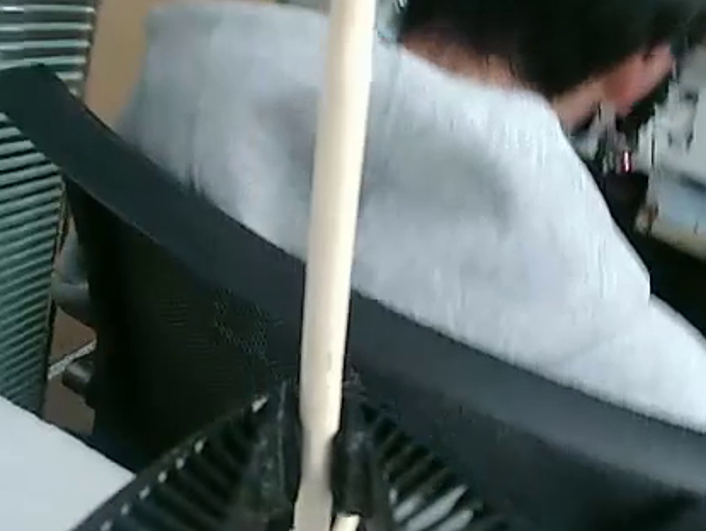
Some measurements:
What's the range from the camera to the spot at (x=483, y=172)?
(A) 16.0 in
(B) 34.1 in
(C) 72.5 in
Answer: A
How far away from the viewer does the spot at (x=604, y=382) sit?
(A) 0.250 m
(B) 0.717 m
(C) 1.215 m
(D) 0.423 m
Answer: D
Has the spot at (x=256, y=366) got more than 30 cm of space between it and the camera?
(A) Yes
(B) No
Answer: A
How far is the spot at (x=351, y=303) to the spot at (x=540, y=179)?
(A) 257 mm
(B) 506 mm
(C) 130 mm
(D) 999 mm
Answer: C
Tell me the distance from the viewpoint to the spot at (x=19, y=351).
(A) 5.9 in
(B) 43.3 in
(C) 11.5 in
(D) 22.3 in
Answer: B
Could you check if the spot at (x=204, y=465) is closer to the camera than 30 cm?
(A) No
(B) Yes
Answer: B
